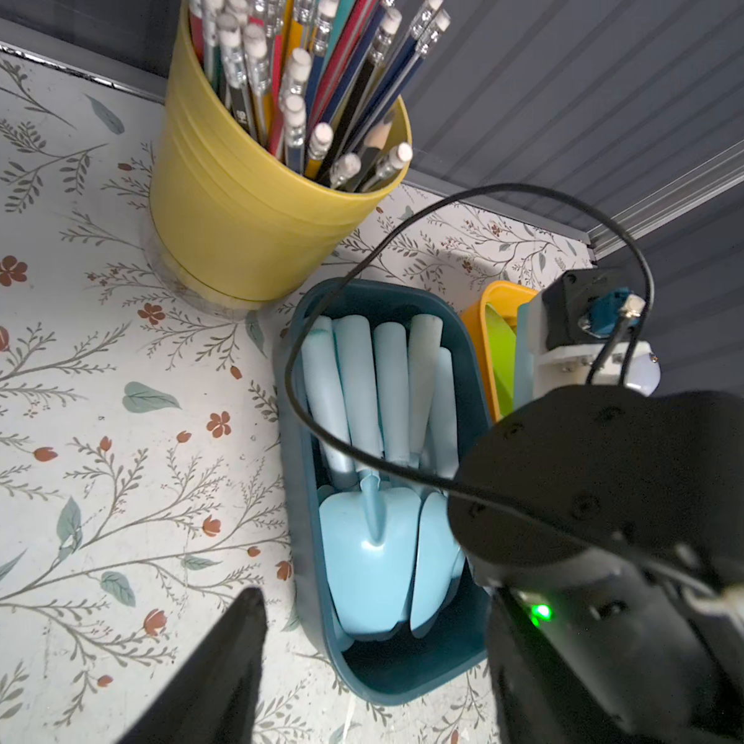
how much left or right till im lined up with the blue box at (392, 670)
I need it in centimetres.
1.2 cm right
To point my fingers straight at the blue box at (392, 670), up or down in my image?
Down
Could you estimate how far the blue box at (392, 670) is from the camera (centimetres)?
25.7 cm
